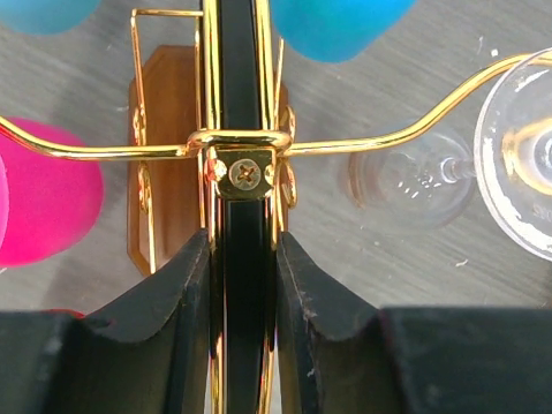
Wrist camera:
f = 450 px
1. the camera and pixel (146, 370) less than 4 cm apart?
No
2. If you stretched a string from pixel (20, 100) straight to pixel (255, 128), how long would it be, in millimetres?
Approximately 331 mm.
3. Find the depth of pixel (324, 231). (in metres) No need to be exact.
0.42 m, roughly.
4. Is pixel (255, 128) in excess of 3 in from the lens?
Yes
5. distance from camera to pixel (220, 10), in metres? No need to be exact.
I'd estimate 0.12 m.
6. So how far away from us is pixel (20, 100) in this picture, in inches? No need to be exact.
The camera is 14 in from pixel (20, 100).
